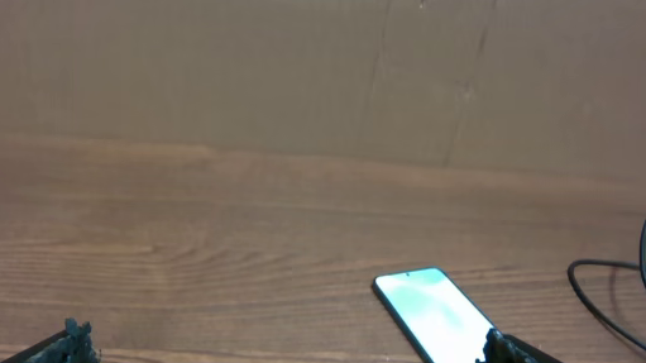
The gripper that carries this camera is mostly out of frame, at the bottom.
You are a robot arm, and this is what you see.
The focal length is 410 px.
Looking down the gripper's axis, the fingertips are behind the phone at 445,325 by 186 mm.
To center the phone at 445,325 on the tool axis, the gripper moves 124 mm to the right and 162 mm down.
